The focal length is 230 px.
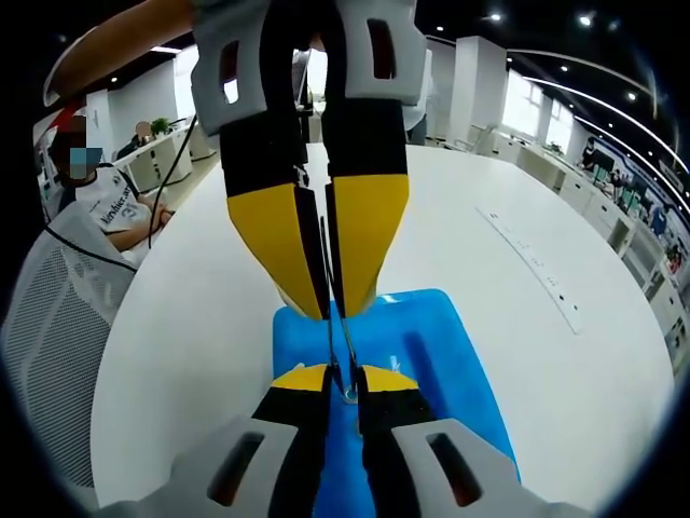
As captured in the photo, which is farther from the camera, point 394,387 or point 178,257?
point 178,257

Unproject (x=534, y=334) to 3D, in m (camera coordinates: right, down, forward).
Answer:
(0.206, 0.077, 0.180)

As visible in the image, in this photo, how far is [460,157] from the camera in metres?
0.671

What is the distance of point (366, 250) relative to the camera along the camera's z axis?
66mm

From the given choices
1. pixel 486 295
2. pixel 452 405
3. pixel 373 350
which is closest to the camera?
pixel 452 405

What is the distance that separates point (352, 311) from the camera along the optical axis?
0.253 ft

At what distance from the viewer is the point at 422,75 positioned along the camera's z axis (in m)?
0.048

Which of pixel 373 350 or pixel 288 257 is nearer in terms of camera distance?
pixel 288 257

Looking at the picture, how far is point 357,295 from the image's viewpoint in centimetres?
7.4

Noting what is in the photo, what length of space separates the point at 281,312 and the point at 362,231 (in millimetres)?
99

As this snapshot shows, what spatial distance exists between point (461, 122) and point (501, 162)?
3236mm

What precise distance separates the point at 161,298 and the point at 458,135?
426.6cm

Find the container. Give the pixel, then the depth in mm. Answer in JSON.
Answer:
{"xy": [454, 356], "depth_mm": 134}

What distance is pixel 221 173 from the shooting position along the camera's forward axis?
0.487m

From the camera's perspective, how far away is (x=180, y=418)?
11.4 cm

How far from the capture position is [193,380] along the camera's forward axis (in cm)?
14.2

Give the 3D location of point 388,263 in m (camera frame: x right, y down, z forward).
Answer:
(0.047, 0.000, 0.256)

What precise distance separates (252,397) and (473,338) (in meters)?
0.199

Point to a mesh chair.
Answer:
(53, 325)
